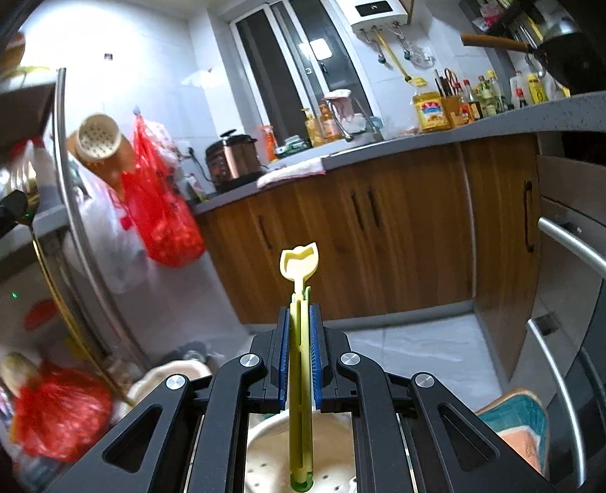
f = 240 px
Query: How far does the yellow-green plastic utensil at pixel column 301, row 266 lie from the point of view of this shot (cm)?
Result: 14
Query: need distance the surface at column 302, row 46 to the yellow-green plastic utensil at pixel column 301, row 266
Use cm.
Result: 180
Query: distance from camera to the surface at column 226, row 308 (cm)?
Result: 122
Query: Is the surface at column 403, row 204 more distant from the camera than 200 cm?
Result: no
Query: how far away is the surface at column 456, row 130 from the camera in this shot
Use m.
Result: 0.58
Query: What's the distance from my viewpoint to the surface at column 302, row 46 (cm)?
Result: 126
